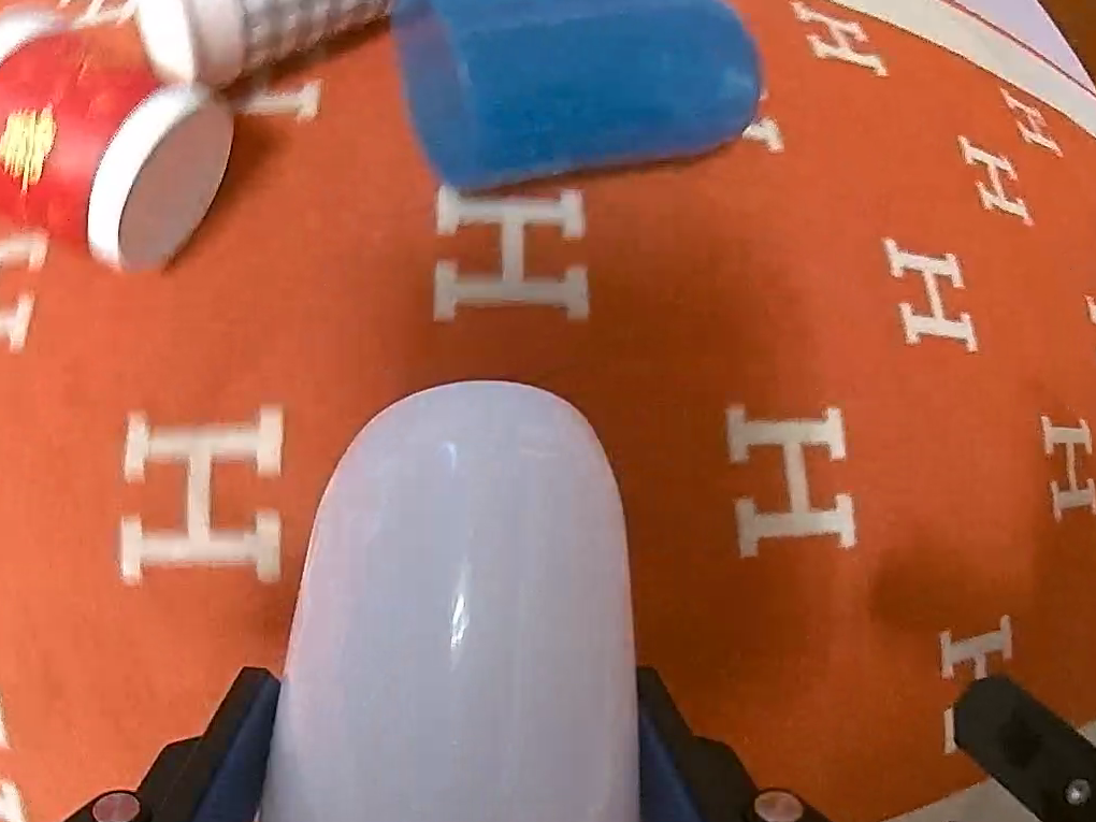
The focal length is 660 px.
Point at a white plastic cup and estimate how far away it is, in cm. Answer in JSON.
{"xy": [452, 752], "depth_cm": 8.7}
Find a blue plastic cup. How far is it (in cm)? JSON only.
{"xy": [530, 73], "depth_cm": 14.2}
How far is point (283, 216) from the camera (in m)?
0.186
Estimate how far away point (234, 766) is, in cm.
8.8
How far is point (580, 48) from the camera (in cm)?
14.3
